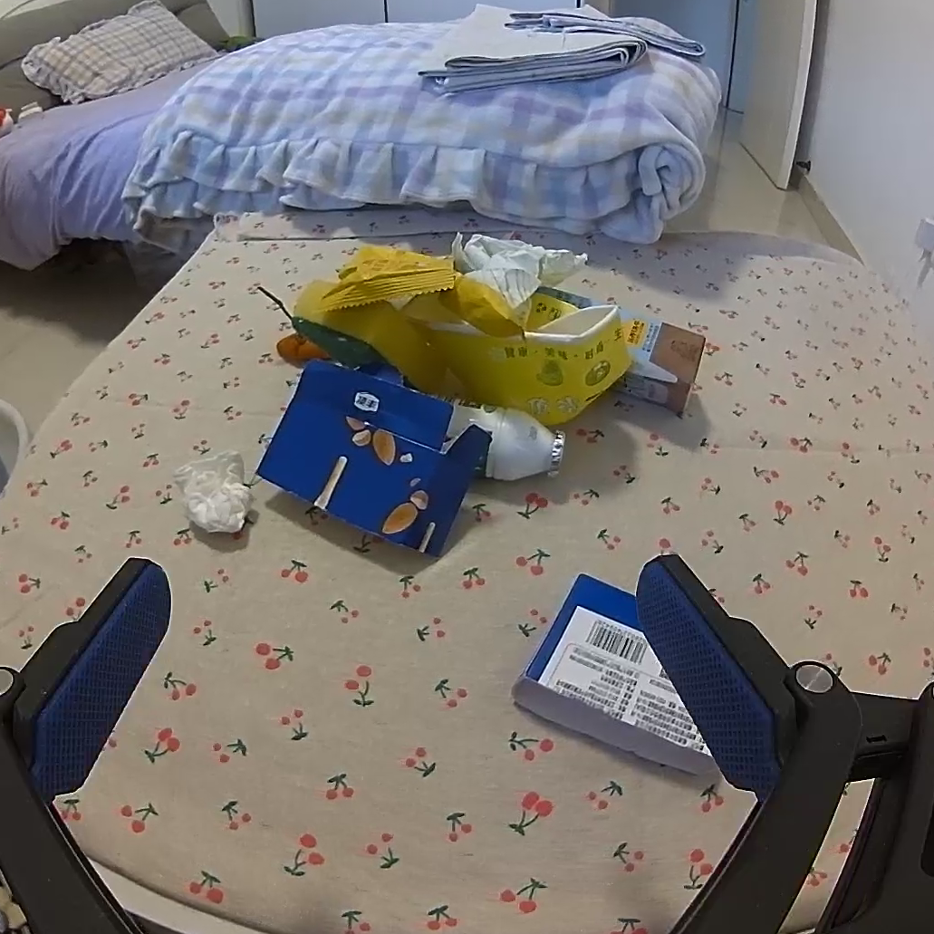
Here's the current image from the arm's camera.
**Where along the depth axis is the white bottle at <521, 450>, counting from the camera? No need to be exact.**
In camera coordinates, the white bottle at <521, 450> has a depth of 28 centimetres.

**Not the length, the width: how wide is the small blue box at <355, 446>? No need to be exact.**
In reality, the small blue box at <355, 446> is 7 centimetres wide.

**What's your best estimate of how long the small blue box at <355, 446> is? No need to be exact.**
The physical length of the small blue box at <355, 446> comes to roughly 10 centimetres.

**Estimate depth: the small blue box at <355, 446>. No need to be exact.**
Measured from the camera, the small blue box at <355, 446> is 27 centimetres away.

